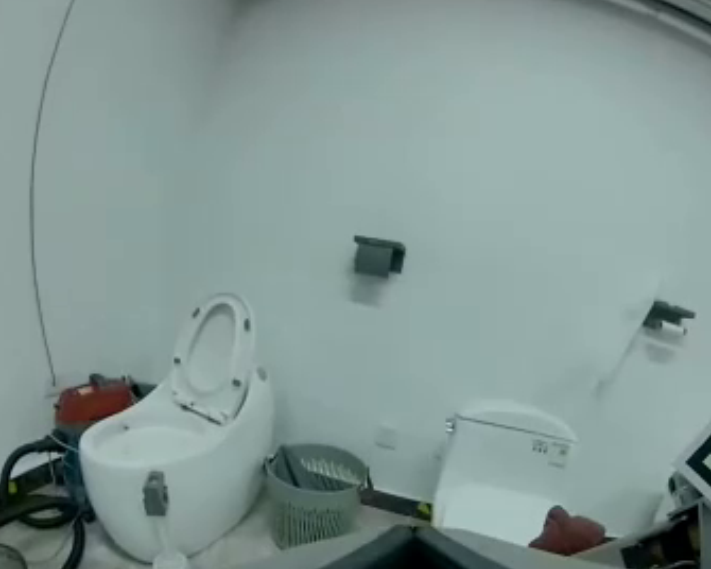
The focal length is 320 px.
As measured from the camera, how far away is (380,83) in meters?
1.360

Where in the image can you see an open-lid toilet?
(179, 446)

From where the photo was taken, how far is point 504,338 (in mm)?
1101

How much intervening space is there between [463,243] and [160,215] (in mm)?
1401

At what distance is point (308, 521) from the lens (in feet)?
2.719

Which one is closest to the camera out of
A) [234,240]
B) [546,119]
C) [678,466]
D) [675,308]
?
[678,466]

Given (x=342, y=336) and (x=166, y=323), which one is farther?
(x=166, y=323)

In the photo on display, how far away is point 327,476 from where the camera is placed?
3.612 ft

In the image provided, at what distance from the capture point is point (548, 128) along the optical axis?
3.691 ft

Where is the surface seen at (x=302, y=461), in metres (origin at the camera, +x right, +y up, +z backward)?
(-0.226, -0.668, -1.111)

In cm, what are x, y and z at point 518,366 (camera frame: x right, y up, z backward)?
(61.3, -28.9, -107.2)

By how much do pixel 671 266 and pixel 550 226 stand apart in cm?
52.9

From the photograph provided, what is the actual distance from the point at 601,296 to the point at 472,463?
31.71 inches

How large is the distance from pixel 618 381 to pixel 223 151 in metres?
2.023

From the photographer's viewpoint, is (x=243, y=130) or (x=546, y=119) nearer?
(x=546, y=119)

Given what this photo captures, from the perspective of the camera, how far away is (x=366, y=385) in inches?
49.23

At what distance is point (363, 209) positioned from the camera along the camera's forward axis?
132.1 cm

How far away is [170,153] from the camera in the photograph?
152.8 centimetres
